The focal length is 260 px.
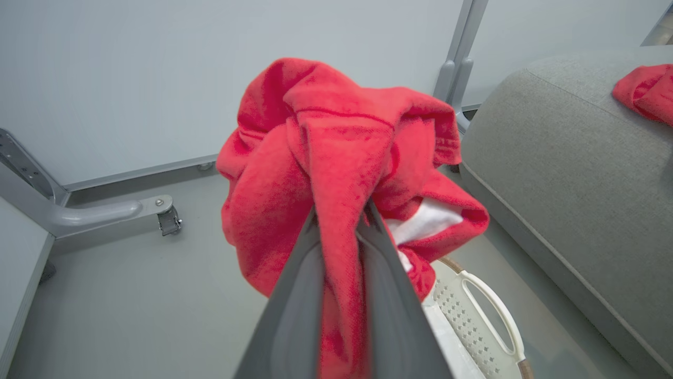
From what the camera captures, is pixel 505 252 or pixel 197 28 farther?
pixel 505 252

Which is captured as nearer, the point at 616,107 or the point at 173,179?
the point at 616,107

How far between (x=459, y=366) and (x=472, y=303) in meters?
0.088

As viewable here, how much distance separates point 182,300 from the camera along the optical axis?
1.499 ft

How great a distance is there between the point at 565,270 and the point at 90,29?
0.865 meters

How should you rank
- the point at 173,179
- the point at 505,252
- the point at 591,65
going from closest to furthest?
the point at 591,65
the point at 505,252
the point at 173,179

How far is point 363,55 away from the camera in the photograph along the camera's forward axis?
584 mm

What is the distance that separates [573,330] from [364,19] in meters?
0.720

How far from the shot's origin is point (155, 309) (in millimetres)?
443

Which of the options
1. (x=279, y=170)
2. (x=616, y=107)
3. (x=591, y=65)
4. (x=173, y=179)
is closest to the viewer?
(x=279, y=170)

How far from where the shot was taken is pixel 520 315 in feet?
1.503

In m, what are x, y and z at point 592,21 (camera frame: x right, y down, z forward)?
(0.828, -0.514, 0.777)

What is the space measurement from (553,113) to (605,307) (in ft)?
0.999

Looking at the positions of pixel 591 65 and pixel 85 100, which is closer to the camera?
pixel 591 65

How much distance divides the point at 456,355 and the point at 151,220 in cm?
64.6

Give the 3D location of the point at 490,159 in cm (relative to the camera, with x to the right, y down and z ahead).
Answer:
(30.3, -4.2, 50.1)

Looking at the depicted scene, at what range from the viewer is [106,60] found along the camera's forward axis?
16.21 inches

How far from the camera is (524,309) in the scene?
46.7cm

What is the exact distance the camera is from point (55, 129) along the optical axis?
1.466 ft

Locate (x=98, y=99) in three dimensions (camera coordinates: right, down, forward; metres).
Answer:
(-0.433, -0.147, 0.445)

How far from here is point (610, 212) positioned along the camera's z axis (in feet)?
1.097

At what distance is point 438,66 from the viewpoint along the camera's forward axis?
0.681 metres

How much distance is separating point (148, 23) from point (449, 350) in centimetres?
69.1
